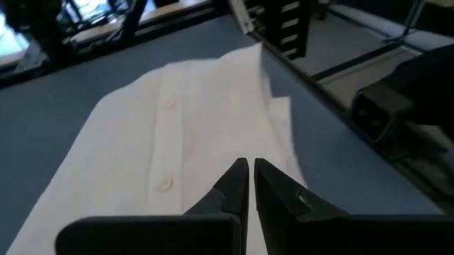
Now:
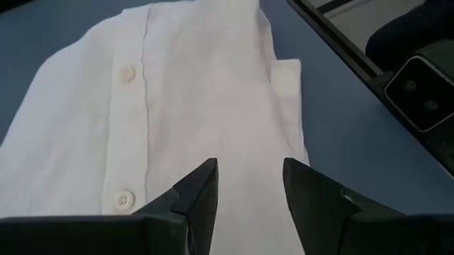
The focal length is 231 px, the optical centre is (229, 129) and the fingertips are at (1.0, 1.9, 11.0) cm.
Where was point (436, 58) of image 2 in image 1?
[371, 92]
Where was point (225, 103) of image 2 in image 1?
[237, 123]
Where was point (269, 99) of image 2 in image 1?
[268, 122]
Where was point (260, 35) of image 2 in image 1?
[262, 82]
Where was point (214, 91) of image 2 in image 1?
[230, 115]
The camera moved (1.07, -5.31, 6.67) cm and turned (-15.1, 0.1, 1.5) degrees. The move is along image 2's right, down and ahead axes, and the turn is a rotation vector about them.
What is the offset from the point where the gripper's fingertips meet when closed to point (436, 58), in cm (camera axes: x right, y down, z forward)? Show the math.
Match in image 1: (371, 92)
Lens distortion: small
With the camera's turn undone = (371, 92) rotated by (15.1, -0.1, -1.5) degrees = (381, 21)
Parallax in x = 381 - 436 = -55 px
Pixels from centre = 381 - 229 = 152 px
Depth = (focal length * move right - pixels from centre * move ahead) / parallax = (231 * 1.07 - 152 * 6.67) / (-55) = (247.17 - 1013.84) / (-55) = -766.67 / (-55) = 13.9 cm
Right of the camera ≈ 12.7 cm
Down from the camera ≈ -4.4 cm
From the fingertips = (right, down, depth) - fingertips = (12.7, -4.4, 13.9) - (1.0, 1.9, 11.0) = (11.7, -6.3, 2.9) cm
If I closed now, would that point be between the fingertips? no
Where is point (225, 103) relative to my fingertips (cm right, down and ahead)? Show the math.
Match in image 1: (237, 123)
Lens distortion: small
With the camera's turn undone = (237, 123) rotated by (15.1, -0.1, -1.5) degrees = (236, 60)
Parallax in y = 60 - 103 = -43 px
Pixels from centre = 60 - 129 = -69 px
Depth = (focal length * move down - pixels from centre * move ahead) / parallax = (231 * (-5.31) - (-69) * 6.67) / (-43) = (-1226.61 - (-460.23)) / (-43) = -766.38 / (-43) = 17.8 cm
Right of the camera = (x - centre x) * depth / focal length = (225 - 229) * 17.8 / 231 = -0.3 cm
Down from the camera = (y - centre y) * depth / focal length = (103 - 129) * 17.8 / 231 = -2.0 cm
From the fingertips = (right, down, depth) - fingertips = (-0.3, -2.0, 17.8) - (1.0, 1.9, 11.0) = (-1.3, -3.9, 6.8) cm
If I closed now, would that point be between the fingertips? no
